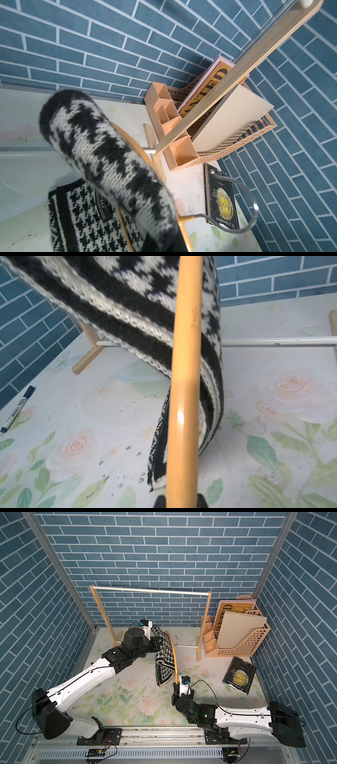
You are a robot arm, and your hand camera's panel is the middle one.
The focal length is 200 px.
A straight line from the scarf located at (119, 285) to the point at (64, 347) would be 0.72 meters long.
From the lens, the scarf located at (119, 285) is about 0.16 meters away.
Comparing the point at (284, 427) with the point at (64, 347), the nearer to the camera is the point at (284, 427).
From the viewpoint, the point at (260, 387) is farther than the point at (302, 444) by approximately 0.09 meters.
